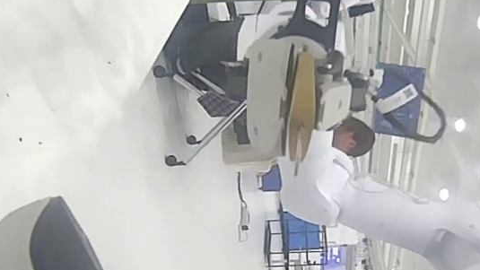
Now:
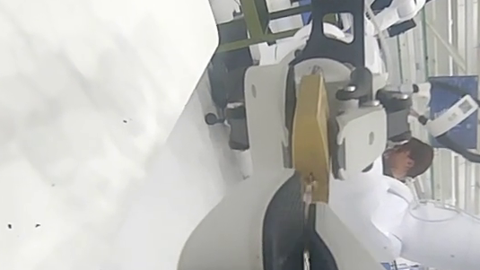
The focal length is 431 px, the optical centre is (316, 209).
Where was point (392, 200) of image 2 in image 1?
[336, 169]
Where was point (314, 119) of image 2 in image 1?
[309, 86]
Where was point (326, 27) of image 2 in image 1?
[307, 10]
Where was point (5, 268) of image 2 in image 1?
[16, 174]
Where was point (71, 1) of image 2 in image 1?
out of view
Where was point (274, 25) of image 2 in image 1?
out of view
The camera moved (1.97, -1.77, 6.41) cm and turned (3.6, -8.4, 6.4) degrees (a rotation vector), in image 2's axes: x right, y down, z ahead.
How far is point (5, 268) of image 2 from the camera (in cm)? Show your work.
In image 1: (16, 174)
Lens distortion: too large to triangulate
Estimated depth: about 22.9 cm
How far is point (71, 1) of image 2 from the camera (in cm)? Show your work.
In image 1: out of view, so can't triangulate
Estimated depth: about 32.1 cm
